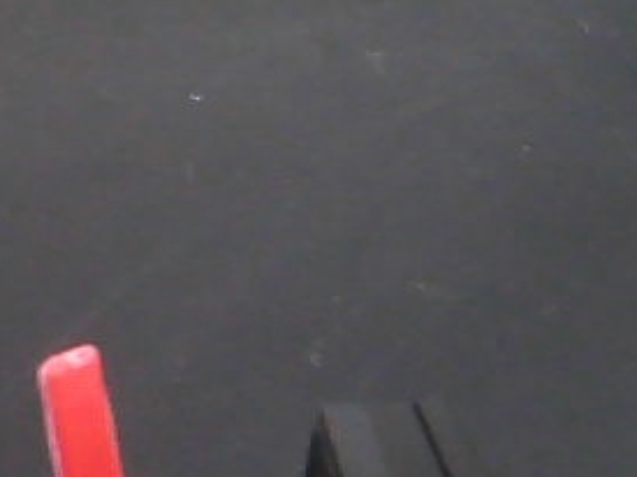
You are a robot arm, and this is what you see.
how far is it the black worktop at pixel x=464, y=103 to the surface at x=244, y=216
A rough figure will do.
about 10 cm

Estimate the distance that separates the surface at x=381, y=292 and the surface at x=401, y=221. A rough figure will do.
about 3 cm

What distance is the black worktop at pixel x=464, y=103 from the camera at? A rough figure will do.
about 37 cm

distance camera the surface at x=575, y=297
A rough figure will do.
about 32 cm

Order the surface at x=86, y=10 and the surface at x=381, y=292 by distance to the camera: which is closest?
the surface at x=381, y=292

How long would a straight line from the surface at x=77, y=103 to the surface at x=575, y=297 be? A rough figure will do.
about 15 cm

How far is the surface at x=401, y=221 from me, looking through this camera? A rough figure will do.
about 32 cm

